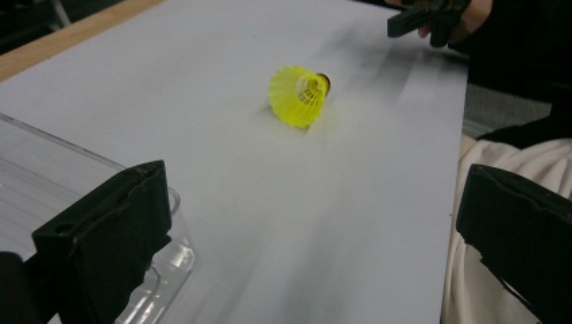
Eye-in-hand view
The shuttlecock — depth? 337mm
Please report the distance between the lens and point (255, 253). 225mm
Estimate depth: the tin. Tin not visible
